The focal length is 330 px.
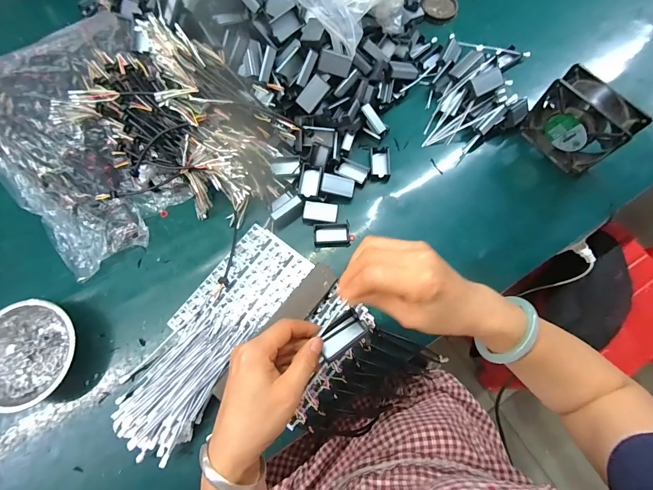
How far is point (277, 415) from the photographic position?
0.262 m

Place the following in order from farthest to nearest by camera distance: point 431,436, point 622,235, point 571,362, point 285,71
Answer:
point 622,235 > point 285,71 > point 431,436 > point 571,362

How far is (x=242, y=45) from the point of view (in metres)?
0.460

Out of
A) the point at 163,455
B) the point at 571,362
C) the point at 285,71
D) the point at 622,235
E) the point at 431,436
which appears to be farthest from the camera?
the point at 622,235

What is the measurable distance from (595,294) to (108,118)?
89.4 cm

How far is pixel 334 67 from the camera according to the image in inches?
19.61

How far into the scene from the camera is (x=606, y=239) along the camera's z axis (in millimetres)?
666

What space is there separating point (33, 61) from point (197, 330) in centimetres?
46.5

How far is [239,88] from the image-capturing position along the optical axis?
0.474m

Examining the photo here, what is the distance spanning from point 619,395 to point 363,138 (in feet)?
1.482

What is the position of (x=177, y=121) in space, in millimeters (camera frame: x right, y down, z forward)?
(-208, -172, 459)

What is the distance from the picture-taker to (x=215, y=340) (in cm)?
40.9

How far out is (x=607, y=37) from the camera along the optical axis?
24.46 inches

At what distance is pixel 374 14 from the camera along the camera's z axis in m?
0.520

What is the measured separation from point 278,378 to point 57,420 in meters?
0.358

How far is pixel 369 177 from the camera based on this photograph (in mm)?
523

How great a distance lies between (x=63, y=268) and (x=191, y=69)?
1.122 feet

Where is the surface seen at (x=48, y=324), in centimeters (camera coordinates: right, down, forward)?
(-38.3, 10.9, 45.3)

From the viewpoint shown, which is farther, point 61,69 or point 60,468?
point 61,69

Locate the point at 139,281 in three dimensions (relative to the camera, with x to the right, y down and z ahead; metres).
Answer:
(-0.274, 0.054, 0.484)

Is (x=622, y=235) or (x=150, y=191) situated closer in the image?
(x=150, y=191)

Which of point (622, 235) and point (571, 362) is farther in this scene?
point (622, 235)

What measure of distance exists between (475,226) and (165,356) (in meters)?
0.471
